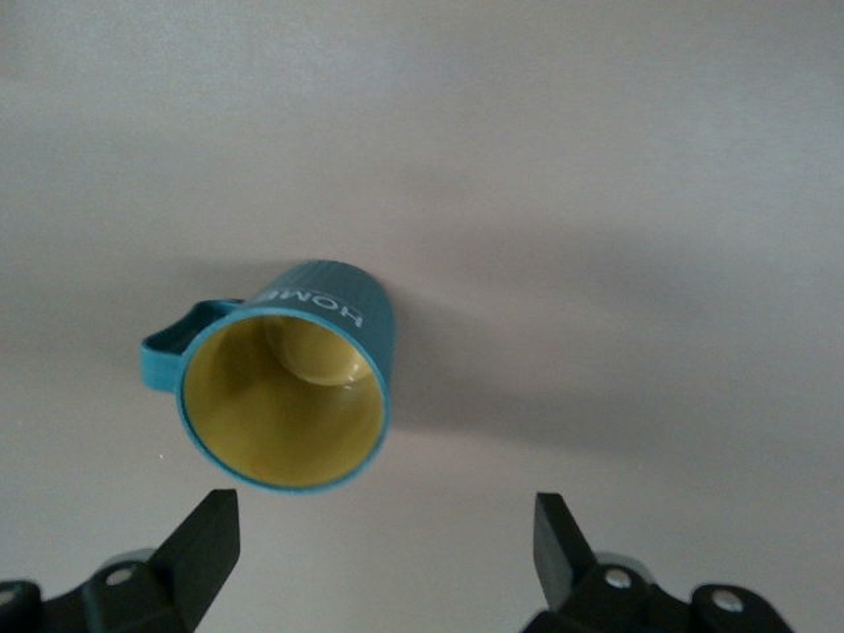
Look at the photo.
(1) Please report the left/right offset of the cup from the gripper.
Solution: left: 70 millimeters
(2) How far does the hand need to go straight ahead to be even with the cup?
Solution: 123 millimeters
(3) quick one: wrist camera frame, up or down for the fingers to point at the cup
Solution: up
